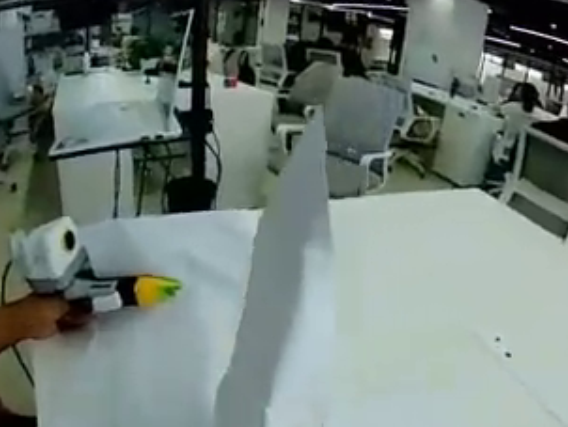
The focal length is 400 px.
the depth at the spot at (222, 85)? (Unit: cm) 231 centimetres
In this picture, how far from the camera is the spot at (414, 25)? (Unit: cm) 548 centimetres
The spot at (303, 10) further away than the spot at (236, 110)? (Y/N) Y
What depth does the camera see the spot at (17, 49) at? (Unit: cm) 347 centimetres
Which is farther out, the spot at (264, 53) or the spot at (559, 172)? The spot at (264, 53)
